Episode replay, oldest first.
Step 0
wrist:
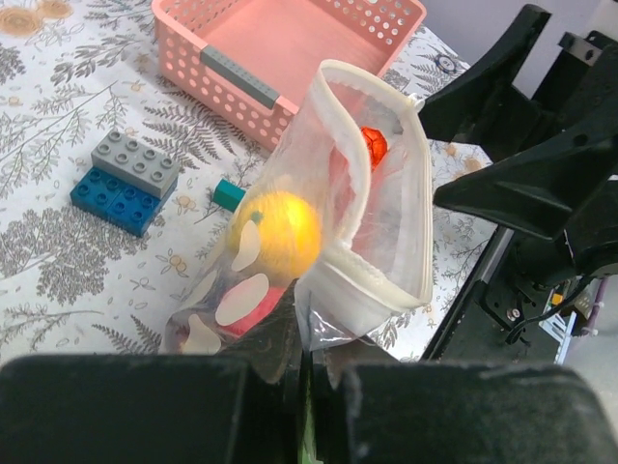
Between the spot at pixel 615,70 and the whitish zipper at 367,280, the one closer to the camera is the whitish zipper at 367,280.
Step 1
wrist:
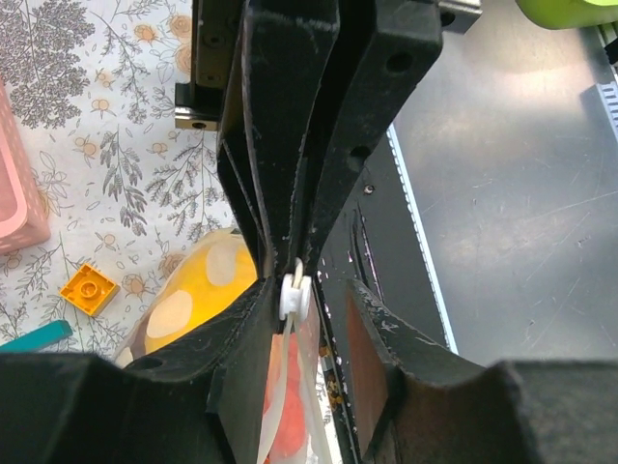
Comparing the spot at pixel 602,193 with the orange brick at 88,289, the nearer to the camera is the orange brick at 88,289.
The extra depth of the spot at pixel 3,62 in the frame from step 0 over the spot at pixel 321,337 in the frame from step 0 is 30.1 centimeters.
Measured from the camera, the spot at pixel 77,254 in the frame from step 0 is 33.9 centimeters away.
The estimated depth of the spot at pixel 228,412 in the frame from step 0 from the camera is 3.3 centimeters.
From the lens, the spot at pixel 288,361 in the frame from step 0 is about 7.7 centimeters away.
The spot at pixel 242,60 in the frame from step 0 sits 49.6 centimeters from the camera.
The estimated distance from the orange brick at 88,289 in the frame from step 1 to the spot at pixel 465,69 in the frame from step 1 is 49.2 centimeters.
